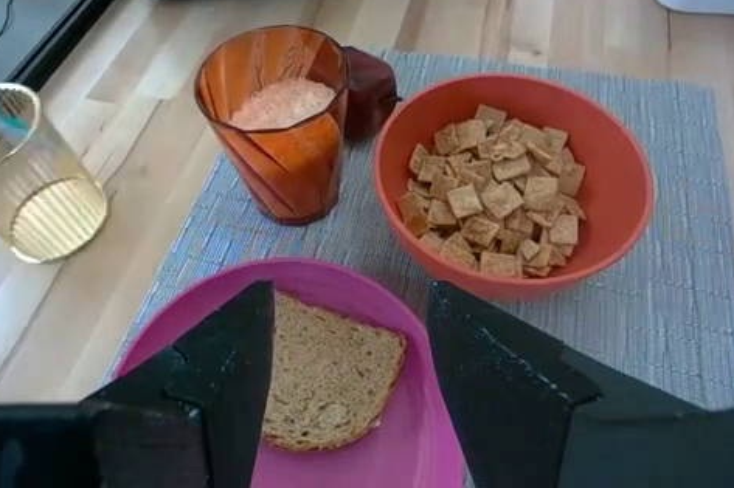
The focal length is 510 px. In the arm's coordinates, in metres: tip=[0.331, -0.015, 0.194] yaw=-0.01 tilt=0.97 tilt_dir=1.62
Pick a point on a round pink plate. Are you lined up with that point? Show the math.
Round pink plate: pixel (405, 456)
Going straight down, the gripper lands at: (357, 460)
Offset right in the picture ≈ 0.025 m
Offset up in the picture ≈ 0.002 m
Picture right, in the arm's axes = (cos(yaw), sin(yaw)) = (cos(-0.01), sin(-0.01)) = (1.000, -0.010)
Picture up, in the arm's axes = (-sin(yaw), cos(yaw)) = (0.010, 1.000)
Move = offset right × picture right + offset up × picture up = 0.025 × (1.000, -0.010) + 0.002 × (0.010, 1.000) = (0.025, 0.002) m
Goal = tip + move = (0.331, -0.015) + (0.025, 0.002) = (0.356, -0.013) m
Distance to move = √(0.025² + 0.002²) = 0.025 m
Lined up (within 0.02 m)? 0.025 ≥ 0.02, so no
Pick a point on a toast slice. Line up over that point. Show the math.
Toast slice: pixel (337, 355)
Going straight down, the gripper lands at: (357, 460)
Offset right in the picture ≈ -0.009 m
Offset up in the picture ≈ 0.053 m
Picture right, in the arm's axes = (cos(yaw), sin(yaw)) = (cos(-0.01), sin(-0.01)) = (1.000, -0.010)
Picture up, in the arm's axes = (-sin(yaw), cos(yaw)) = (0.010, 1.000)
Move = offset right × picture right + offset up × picture up = -0.009 × (1.000, -0.010) + 0.053 × (0.010, 1.000) = (-0.008, 0.053) m
Goal = tip + move = (0.331, -0.015) + (-0.008, 0.053) = (0.323, 0.038) m
Distance to move = √((-0.008)² + 0.053²) = 0.054 m
Lined up already (within 0.02 m)? 0.054 ≥ 0.02, so no
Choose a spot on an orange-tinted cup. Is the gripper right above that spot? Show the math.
Orange-tinted cup: pixel (286, 157)
Going straight down, the gripper lands at: (357, 460)
Offset right in the picture ≈ -0.030 m
Offset up in the picture ≈ 0.143 m
Picture right, in the arm's axes = (cos(yaw), sin(yaw)) = (cos(-0.01), sin(-0.01)) = (1.000, -0.010)
Picture up, in the arm's axes = (-sin(yaw), cos(yaw)) = (0.010, 1.000)
Move = offset right × picture right + offset up × picture up = -0.030 × (1.000, -0.010) + 0.143 × (0.010, 1.000) = (-0.029, 0.143) m
Goal = tip + move = (0.331, -0.015) + (-0.029, 0.143) = (0.302, 0.128) m
Distance to move = √((-0.029)² + 0.143²) = 0.146 m
Lined up (within 0.02 m)? 0.146 ≥ 0.02, so no
